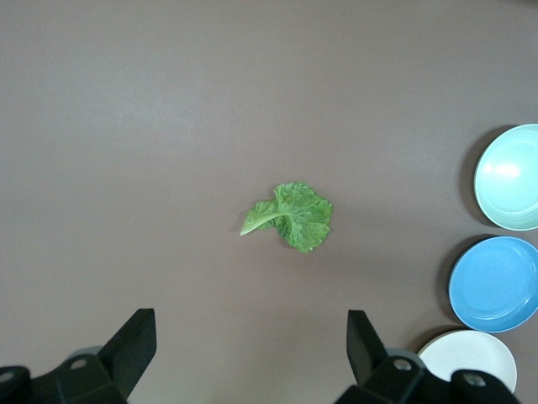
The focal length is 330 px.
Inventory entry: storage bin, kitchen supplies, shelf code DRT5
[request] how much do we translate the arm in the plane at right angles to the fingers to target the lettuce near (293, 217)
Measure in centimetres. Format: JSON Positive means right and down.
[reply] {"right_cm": 5.0, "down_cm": -0.2}
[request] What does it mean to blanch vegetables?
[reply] Boil briefly, then cool in ice water
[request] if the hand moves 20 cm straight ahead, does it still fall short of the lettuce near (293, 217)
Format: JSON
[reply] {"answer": true}
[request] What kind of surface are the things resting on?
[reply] They are resting on a plain, smooth, greyish-brown surface.
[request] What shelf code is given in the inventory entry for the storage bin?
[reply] The shelf code is DRT5.
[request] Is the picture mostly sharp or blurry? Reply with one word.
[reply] Sharp
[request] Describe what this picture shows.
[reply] A green leaf lies on a plain surface with three round dishes along the right side and two black gripper fingers at the bottom edge.
